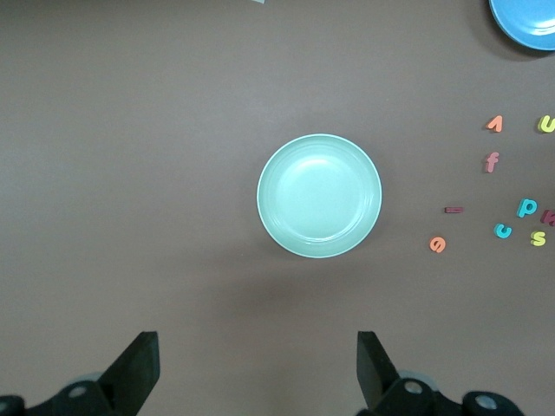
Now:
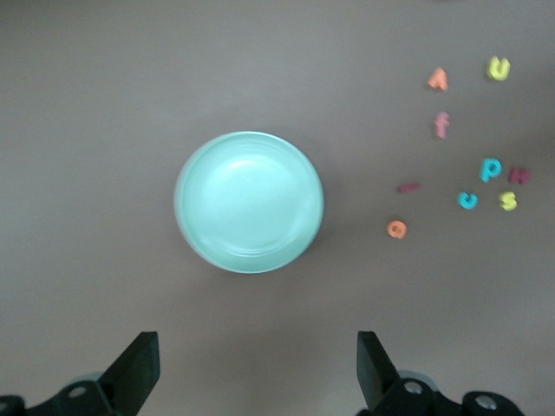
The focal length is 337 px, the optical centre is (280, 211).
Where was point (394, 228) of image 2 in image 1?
[435, 243]
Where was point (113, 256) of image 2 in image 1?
[188, 220]
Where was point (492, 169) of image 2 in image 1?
[528, 208]
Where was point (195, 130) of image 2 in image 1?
[284, 126]
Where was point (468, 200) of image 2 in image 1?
[503, 231]
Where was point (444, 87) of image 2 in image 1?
[500, 131]
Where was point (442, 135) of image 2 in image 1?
[491, 171]
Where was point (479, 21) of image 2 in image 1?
[538, 82]
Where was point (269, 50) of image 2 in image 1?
[360, 73]
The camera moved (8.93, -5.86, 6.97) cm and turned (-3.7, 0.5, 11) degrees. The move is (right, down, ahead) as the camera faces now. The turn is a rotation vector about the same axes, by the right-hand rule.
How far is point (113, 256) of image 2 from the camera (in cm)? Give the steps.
Match in image 1: (188, 220)
Lens distortion: small
With the camera's turn undone = (188, 220) rotated by (3.7, -0.5, -11) degrees = (186, 216)
Parallax in x = 186 - 113 = 73 px
Pixels from centre = 186 - 280 = -94 px
Depth = (focal length × move right - pixels from centre × move ahead) / parallax = (337 × 8.93 - (-94) × 6.97) / 73 = (3009.41 - (-655.18)) / 73 = 3664.59 / 73 = 50.2 cm
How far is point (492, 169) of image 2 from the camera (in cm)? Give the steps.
Match in image 1: (528, 208)
Lens distortion: small
With the camera's turn undone = (528, 208) rotated by (3.7, -0.5, -11) degrees = (518, 139)
Parallax in y = 139 - 169 = -30 px
Pixels from centre = 139 - 211 = -72 px
Depth = (focal length × move down - pixels from centre × move ahead) / parallax = (337 × (-5.86) - (-72) × 6.97) / (-30) = (-1974.82 - (-501.84)) / (-30) = -1472.98 / (-30) = 49.1 cm
